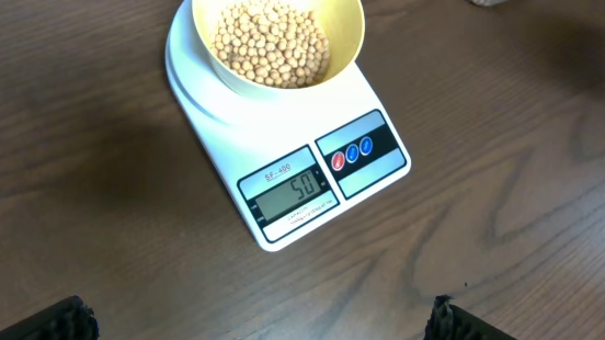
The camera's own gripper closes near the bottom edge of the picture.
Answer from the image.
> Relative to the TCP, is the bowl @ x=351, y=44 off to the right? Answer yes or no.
Yes
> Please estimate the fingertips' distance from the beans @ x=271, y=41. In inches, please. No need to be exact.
~9 in
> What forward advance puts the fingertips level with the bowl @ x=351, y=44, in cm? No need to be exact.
~21 cm
